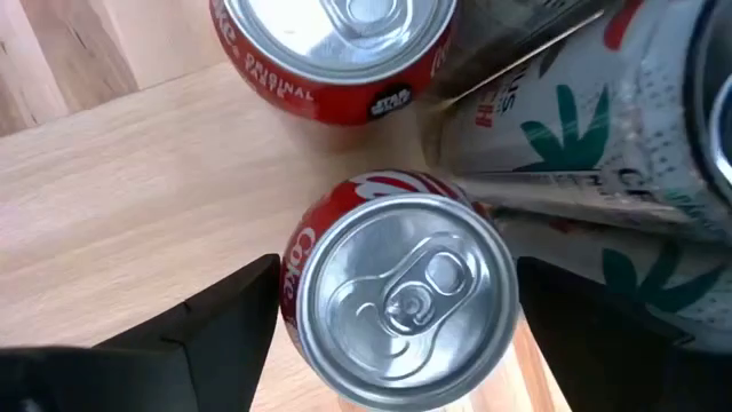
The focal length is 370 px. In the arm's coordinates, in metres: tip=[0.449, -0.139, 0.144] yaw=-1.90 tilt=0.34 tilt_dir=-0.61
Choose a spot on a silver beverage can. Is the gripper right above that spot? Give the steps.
Silver beverage can: at (586, 139)
Where the gripper would land: (408, 268)
Gap right in the picture ≈ 0.032 m
Gap up in the picture ≈ 0.034 m
Picture right, in the arm's axes = (cos(yaw), sin(yaw)) = (cos(-1.90), sin(-1.90)) = (-0.323, -0.946)
Picture up, in the arm's axes = (-sin(yaw), cos(yaw)) = (0.946, -0.323)
Move = gap right * picture right + gap up * picture up = 0.032 * (-0.323, -0.946) + 0.034 * (0.946, -0.323) = (0.022, -0.041) m
Target = tip + move = (0.449, -0.139) + (0.022, -0.041) = (0.471, -0.180) m
Distance to move = sqrt(0.022^2 + (-0.041)^2) = 0.047 m
Lined up (within 0.02 m)? 0.047 >= 0.02, so no
